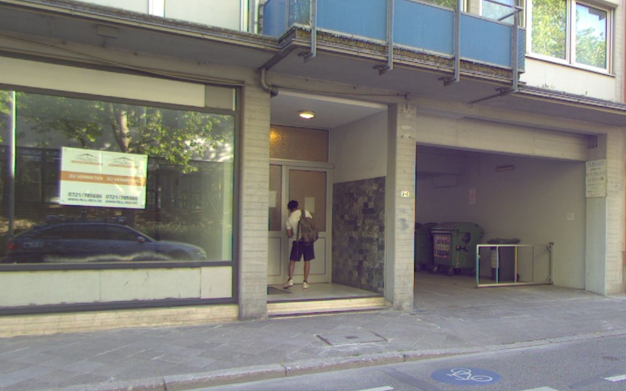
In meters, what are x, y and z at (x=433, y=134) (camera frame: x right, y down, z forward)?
(2.26, -1.09, 10.35)

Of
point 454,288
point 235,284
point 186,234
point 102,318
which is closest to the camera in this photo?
point 102,318

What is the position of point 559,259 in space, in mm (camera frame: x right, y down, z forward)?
(5827, 1445, 12588)

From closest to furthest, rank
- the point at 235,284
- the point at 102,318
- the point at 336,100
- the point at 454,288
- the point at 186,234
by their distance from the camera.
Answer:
the point at 102,318
the point at 235,284
the point at 336,100
the point at 454,288
the point at 186,234

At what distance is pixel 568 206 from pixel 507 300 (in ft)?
12.2

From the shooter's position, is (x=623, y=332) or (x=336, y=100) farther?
(x=336, y=100)

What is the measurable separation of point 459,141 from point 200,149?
15.7 ft

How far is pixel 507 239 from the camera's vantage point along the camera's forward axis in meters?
13.7

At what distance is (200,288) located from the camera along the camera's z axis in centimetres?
823

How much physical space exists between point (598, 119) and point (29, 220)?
17880mm

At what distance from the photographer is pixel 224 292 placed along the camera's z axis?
27.4 ft

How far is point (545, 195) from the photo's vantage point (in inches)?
515

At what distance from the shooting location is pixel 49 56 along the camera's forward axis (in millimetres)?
7601

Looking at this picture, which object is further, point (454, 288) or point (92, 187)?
point (454, 288)

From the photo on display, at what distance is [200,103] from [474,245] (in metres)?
9.47

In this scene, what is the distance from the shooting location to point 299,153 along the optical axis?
11.4 m

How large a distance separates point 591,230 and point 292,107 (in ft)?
22.8

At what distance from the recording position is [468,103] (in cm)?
1000

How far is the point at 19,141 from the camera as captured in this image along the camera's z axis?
16.2 meters

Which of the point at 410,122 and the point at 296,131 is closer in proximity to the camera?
the point at 410,122

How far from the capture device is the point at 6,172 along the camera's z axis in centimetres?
1919

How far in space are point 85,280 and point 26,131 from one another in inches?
319

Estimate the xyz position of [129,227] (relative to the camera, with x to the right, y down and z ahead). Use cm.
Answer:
(-647, 114, 2127)
